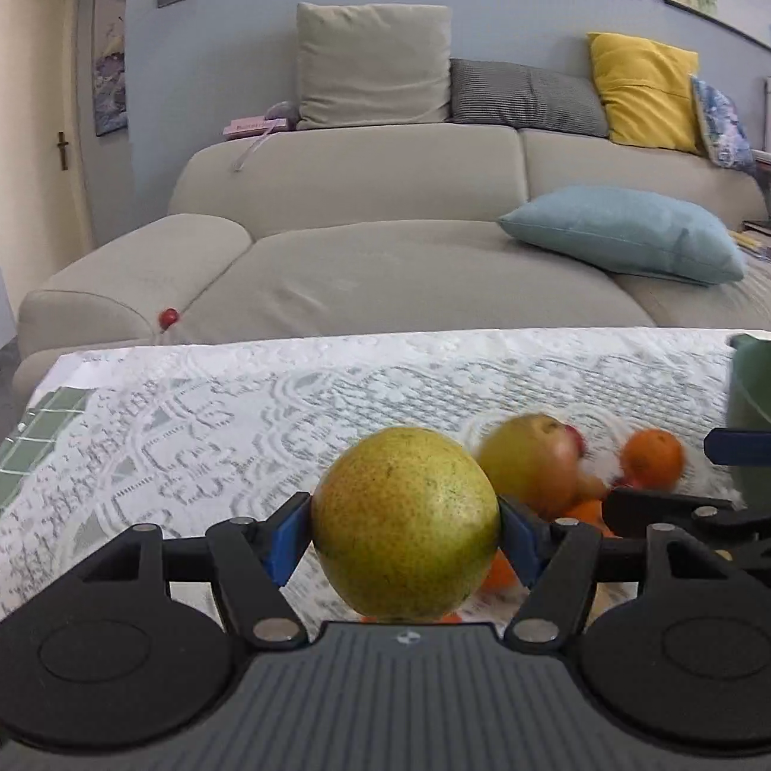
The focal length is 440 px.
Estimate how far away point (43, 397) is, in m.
0.396
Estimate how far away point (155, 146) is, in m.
1.108
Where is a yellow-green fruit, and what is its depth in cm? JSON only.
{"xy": [405, 522], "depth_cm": 11.7}
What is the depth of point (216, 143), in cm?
107.2
